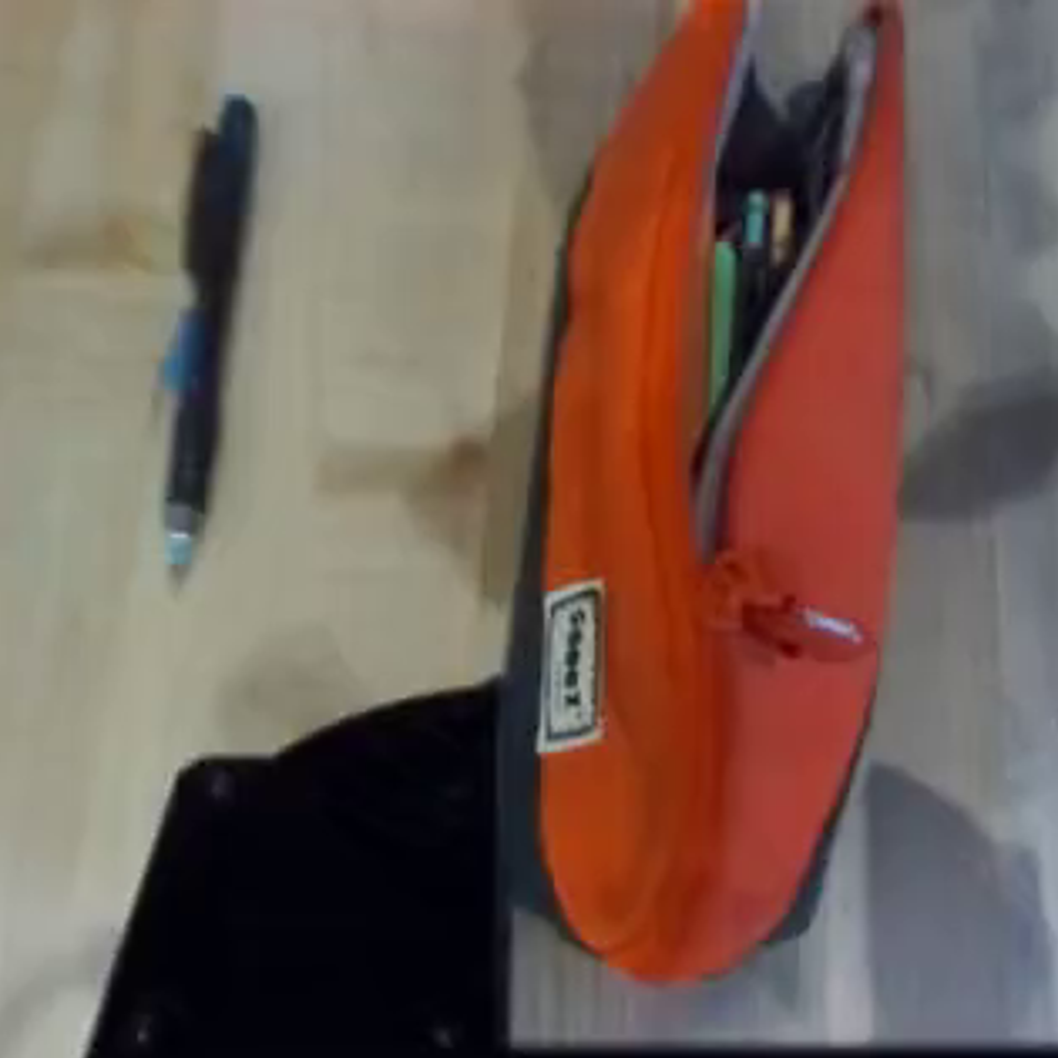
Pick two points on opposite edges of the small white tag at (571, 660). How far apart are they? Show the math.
True span ≈ 3.4 cm
Opposite edges: (568, 748), (575, 587)
Span in the image = √((575 - 568)² + (748 - 587)²) = 161 px
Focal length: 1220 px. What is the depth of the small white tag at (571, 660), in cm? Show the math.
Depth = focal length × true span / span in the image = 1220 × 3.4 / 161 = 25.8 cm
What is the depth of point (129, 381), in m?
0.334
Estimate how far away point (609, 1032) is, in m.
0.289
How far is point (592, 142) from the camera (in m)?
0.363
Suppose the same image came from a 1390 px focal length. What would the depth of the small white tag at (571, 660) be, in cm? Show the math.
Depth = focal length × true span / span in the image = 1390 × 3.4 / 161 = 29.4 cm
